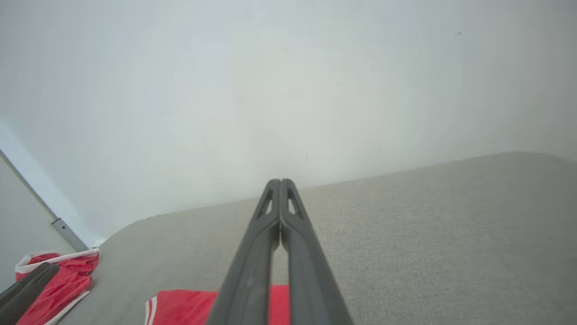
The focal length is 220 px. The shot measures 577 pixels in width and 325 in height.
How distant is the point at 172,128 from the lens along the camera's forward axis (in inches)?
25.26

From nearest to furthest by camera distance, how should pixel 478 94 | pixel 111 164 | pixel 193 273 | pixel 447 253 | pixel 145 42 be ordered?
pixel 447 253
pixel 193 273
pixel 478 94
pixel 145 42
pixel 111 164

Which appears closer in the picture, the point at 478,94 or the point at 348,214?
the point at 348,214

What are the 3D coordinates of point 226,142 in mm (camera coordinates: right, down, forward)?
(-167, -53, 615)

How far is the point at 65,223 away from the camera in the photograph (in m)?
0.96

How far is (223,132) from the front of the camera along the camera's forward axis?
1.985 ft

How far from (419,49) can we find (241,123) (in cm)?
42.3

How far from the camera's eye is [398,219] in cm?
29.2

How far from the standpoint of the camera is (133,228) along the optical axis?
0.59 meters

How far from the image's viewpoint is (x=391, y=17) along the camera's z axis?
15.91 inches

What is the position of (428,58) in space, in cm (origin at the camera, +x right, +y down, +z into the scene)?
(27.0, -19.9, 41.8)

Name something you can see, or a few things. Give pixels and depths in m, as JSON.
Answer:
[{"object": "garment", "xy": [190, 308], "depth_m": 0.251}, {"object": "cloth", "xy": [59, 275], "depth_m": 0.424}]

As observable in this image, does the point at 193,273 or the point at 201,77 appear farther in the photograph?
the point at 201,77

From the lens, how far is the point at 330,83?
0.48 metres

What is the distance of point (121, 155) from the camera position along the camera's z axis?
74.1cm

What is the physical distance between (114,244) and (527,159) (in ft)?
2.79

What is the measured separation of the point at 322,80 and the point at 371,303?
0.42 meters

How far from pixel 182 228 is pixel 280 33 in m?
0.46
